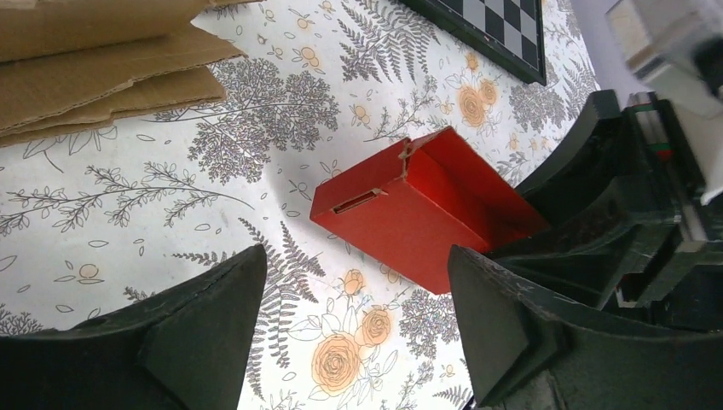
Operator: For the box near (420, 200), what's the left/right correction for the gripper?
A: 3.1 cm to the right
B: 3.1 cm to the left
Robot: A
Operator: What is the current distance between the fingertips and the black-and-white checkered board near (508, 25)?
A: 78.8 cm
B: 40.0 cm
Robot: B
